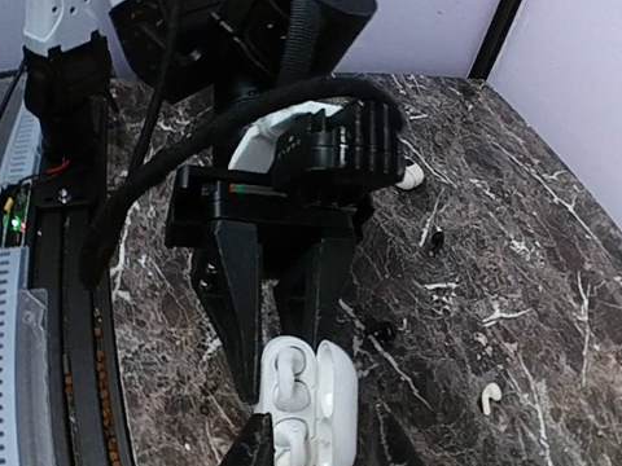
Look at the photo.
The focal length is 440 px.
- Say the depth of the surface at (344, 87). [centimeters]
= 13
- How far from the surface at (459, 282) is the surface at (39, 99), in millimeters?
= 467
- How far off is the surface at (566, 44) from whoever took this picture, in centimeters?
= 65
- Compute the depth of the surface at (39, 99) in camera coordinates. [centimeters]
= 36
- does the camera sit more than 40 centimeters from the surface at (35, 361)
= no
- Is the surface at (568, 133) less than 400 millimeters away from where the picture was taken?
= no
